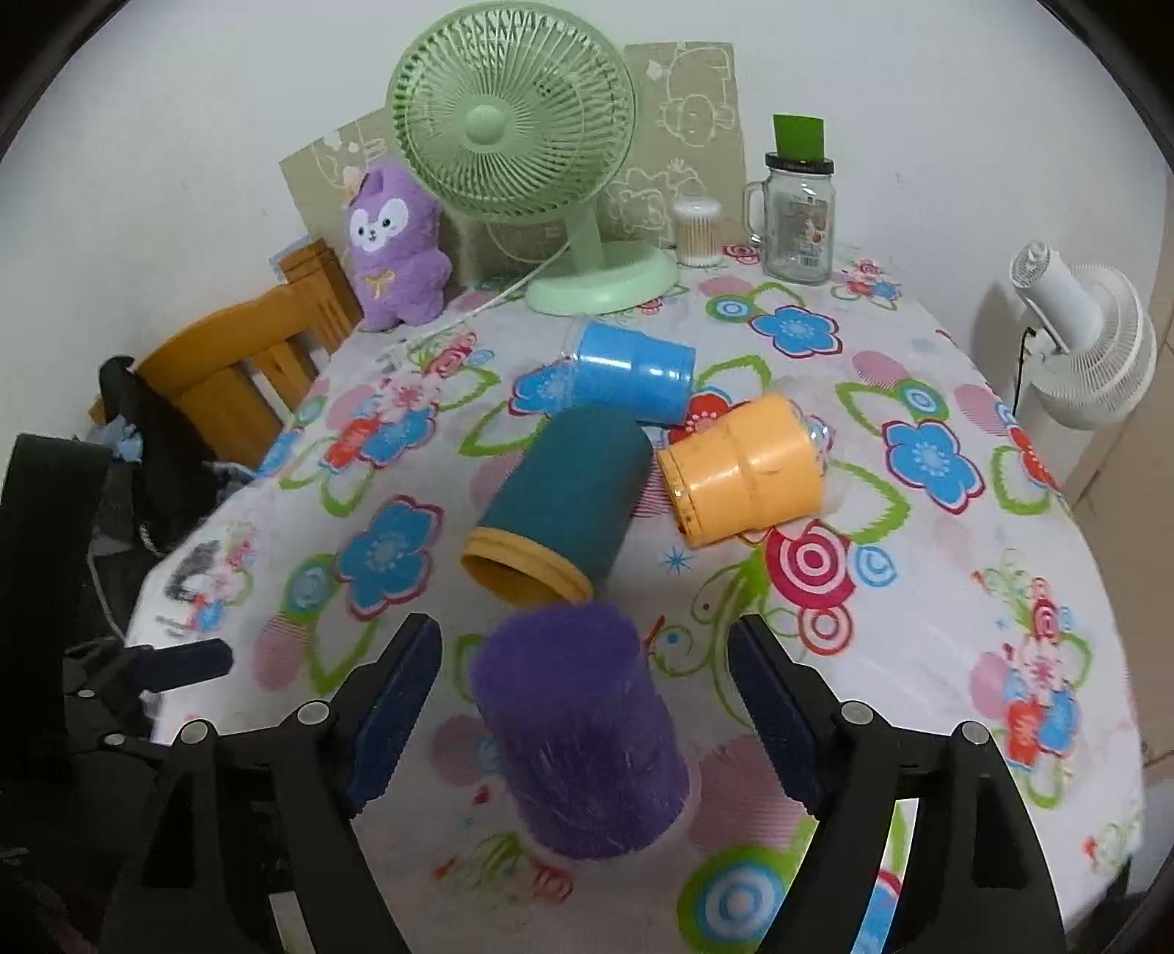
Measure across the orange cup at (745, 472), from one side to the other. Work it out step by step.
True span ≈ 6.1 cm
Edge pixels: (726, 413), (765, 530)
Span in the image = sqrt((765 - 726)^2 + (530 - 413)^2) = 123 px
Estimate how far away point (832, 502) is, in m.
0.236
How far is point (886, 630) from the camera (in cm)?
18.3
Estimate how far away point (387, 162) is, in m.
0.408
